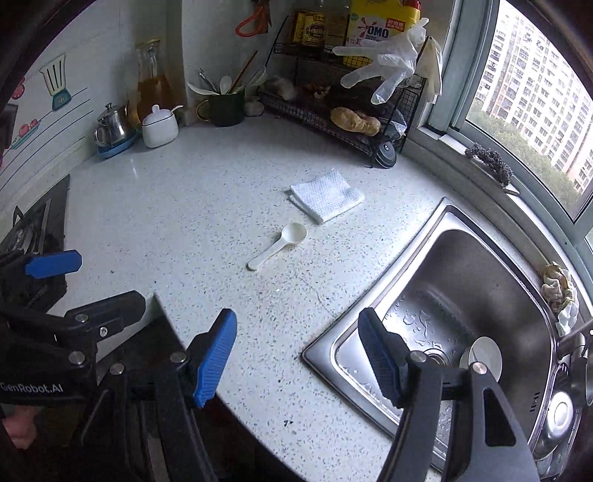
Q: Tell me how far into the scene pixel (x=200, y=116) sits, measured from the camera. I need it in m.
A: Depth: 0.434 m.
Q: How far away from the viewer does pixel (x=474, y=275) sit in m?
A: 0.353 m, roughly.
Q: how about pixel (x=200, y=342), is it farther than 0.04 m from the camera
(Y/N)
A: Y
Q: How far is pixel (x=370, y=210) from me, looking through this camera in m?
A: Close to 0.316 m.
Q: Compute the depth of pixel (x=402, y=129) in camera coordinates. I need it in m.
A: Around 0.353 m.
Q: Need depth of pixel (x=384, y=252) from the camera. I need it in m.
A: It's 0.273 m away.
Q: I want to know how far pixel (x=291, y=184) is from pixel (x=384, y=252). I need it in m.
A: It's about 0.169 m.
